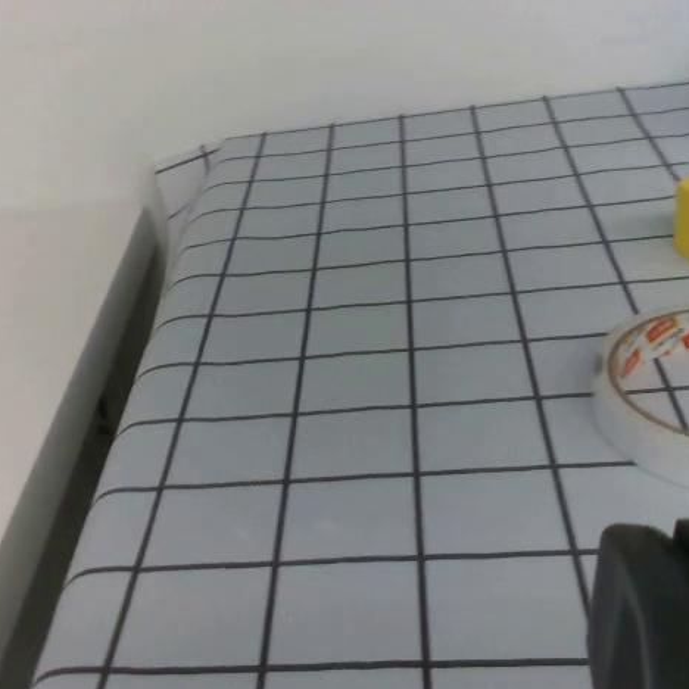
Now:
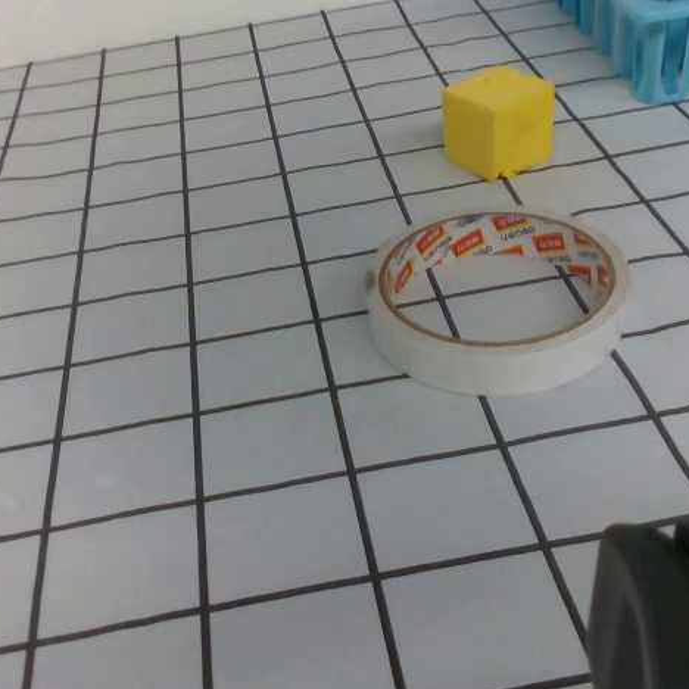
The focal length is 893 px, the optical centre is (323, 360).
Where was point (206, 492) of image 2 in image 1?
[427, 550]
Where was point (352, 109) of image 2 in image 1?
[575, 194]
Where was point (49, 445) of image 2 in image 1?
[278, 485]
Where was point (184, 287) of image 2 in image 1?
[405, 352]
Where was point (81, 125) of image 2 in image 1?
[311, 193]
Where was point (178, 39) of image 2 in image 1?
[403, 117]
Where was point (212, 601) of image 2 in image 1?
[434, 657]
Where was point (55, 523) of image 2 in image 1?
[284, 558]
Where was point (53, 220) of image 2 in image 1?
[284, 278]
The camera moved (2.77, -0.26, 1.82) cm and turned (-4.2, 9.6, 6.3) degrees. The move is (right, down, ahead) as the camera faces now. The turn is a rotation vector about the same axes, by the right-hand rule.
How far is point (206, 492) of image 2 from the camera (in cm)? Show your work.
Same point in image 1: (427, 550)
Lens distortion: small
With the camera's turn undone = (427, 550) rotated by (4.2, -9.6, -6.3) degrees = (293, 477)
Parallax in x = 293 - 206 = 87 px
Pixels from centre = 293 - 323 = -30 px
Depth = (focal length * move right - pixels from centre * move ahead) / parallax = (893 * 2.77 - (-30) * 1.82) / 87 = (2473.61 - (-54.6)) / 87 = 2528.21 / 87 = 29.1 cm
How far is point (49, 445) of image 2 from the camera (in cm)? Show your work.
Same point in image 1: (278, 485)
Lens distortion: small
With the camera's turn undone = (278, 485) rotated by (4.2, -9.6, -6.3) degrees = (137, 433)
Parallax in x = 137 - 49 = 88 px
Pixels from centre = 137 - 323 = -186 px
Depth = (focal length * move right - pixels from centre * move ahead) / parallax = (893 * 2.77 - (-186) * 1.82) / 88 = (2473.61 - (-338.52)) / 88 = 2812.13 / 88 = 32.0 cm
